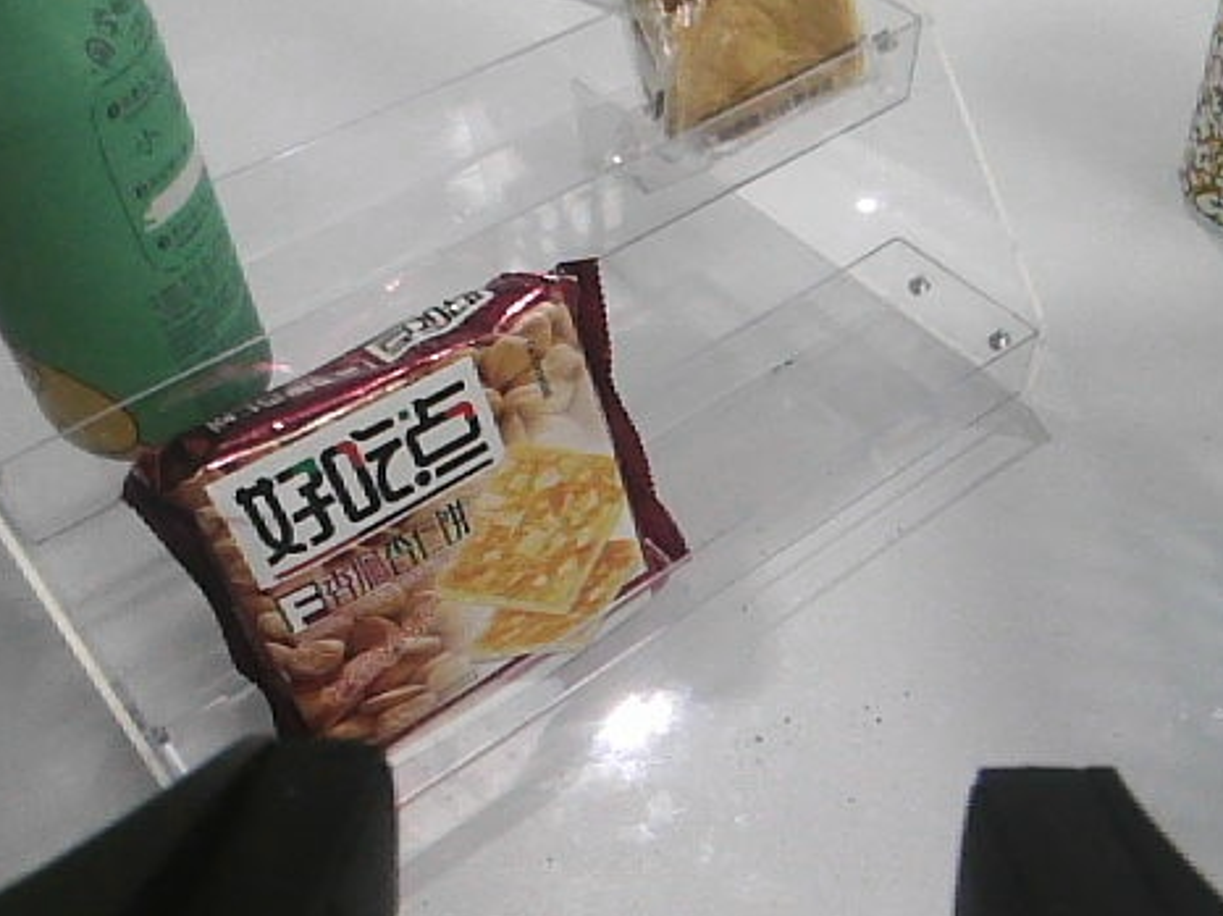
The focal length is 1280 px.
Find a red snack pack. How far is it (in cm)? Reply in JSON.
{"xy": [426, 515], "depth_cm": 36.9}
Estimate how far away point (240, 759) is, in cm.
10.6
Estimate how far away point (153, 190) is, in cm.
31.5
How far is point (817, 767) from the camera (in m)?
0.415
